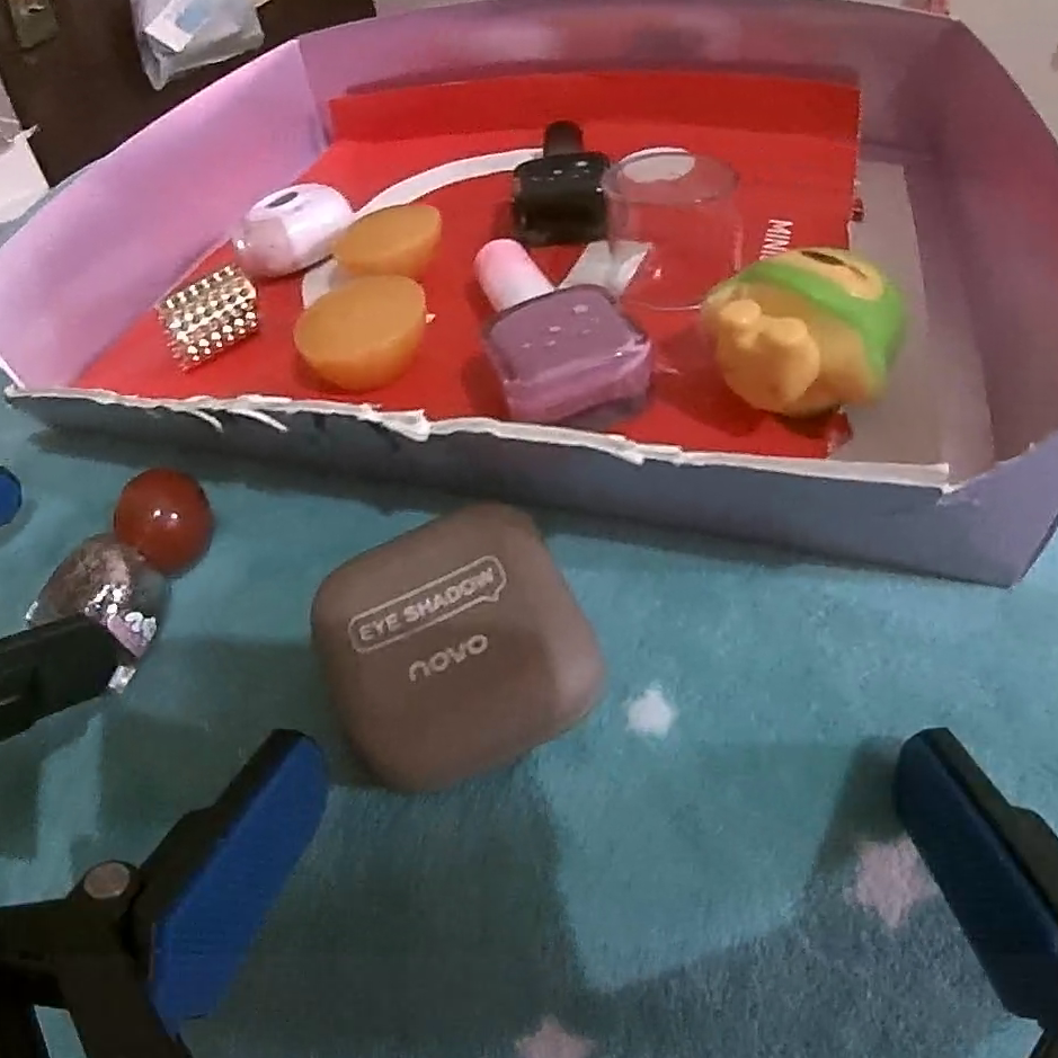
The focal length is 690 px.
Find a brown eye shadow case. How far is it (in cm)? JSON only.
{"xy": [459, 652], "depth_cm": 11.4}
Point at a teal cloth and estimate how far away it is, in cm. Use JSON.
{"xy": [621, 851], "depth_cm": 10.8}
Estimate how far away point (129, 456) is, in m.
0.179
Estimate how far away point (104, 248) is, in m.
0.200
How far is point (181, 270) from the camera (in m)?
0.239
